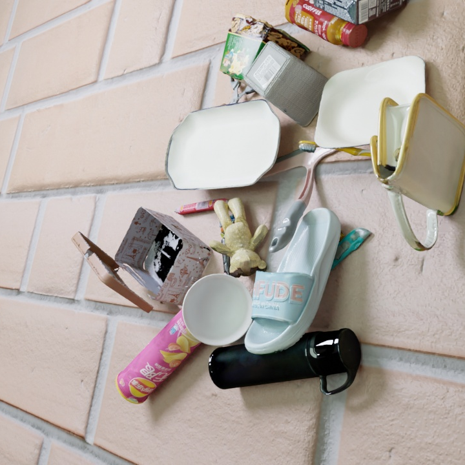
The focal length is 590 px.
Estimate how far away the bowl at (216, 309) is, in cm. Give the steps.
Edges: (216, 273), (216, 346)
True span ~ 12.3 cm
Apparent span = 346 - 273 = 73 px
Depth = focal length * true span / apparent span = 590 * 12.3 / 73 = 99.4 cm
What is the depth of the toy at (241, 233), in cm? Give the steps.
Edges: (238, 197), (238, 277)
True span ~ 13.8 cm
Apparent span = 277 - 197 = 80 px
Depth = focal length * true span / apparent span = 590 * 13.8 / 80 = 101.8 cm
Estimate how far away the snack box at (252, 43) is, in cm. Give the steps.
Edges: (223, 51), (309, 51)
True span ~ 15.4 cm
Apparent span = 309 - 223 = 86 px
Depth = focal length * true span / apparent span = 590 * 15.4 / 86 = 105.7 cm
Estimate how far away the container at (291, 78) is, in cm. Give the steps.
Edges: (254, 61), (319, 106)
True span ~ 13.3 cm
Apparent span = sqrt((319 - 254)**2 + (106 - 61)**2) = 79 px
Depth = focal length * true span / apparent span = 590 * 13.3 / 79 = 99.3 cm
